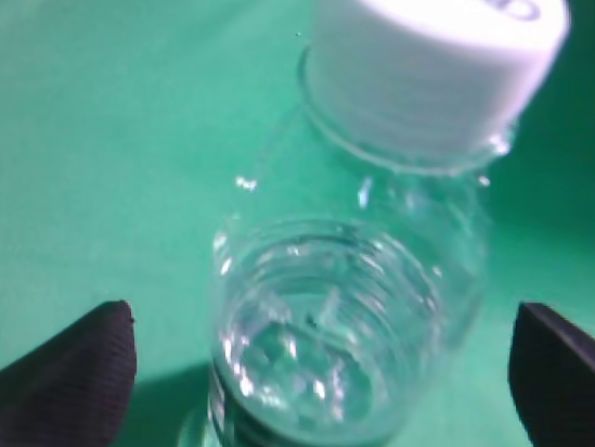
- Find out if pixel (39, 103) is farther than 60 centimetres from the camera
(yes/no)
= No
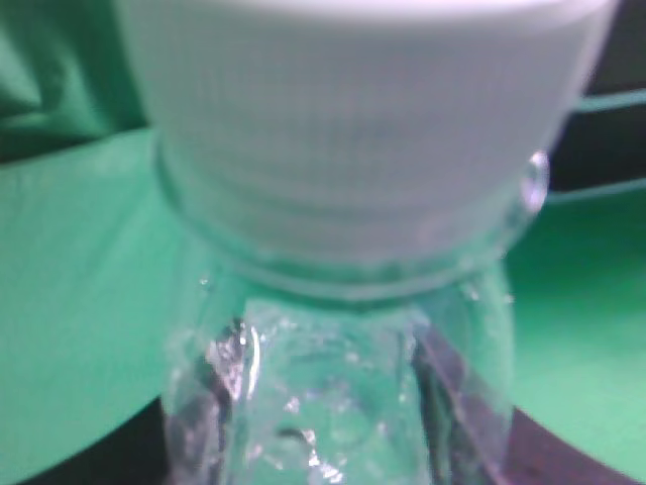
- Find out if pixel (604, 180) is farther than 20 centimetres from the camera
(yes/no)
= Yes
